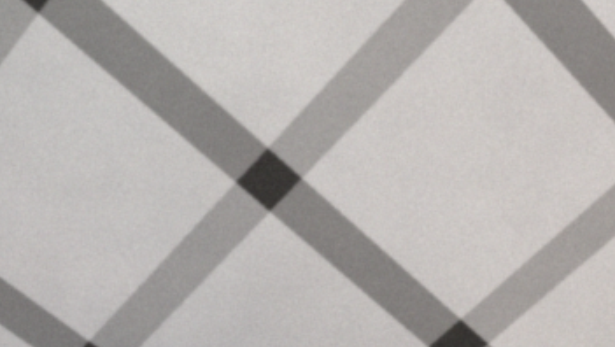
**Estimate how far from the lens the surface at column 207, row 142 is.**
4.5 in

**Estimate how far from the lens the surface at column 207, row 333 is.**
4.9 in

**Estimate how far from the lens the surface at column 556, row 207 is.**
5.1 in

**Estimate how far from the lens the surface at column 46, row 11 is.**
4.0 in

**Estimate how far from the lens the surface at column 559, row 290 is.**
5.3 in

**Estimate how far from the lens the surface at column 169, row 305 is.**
4.8 in

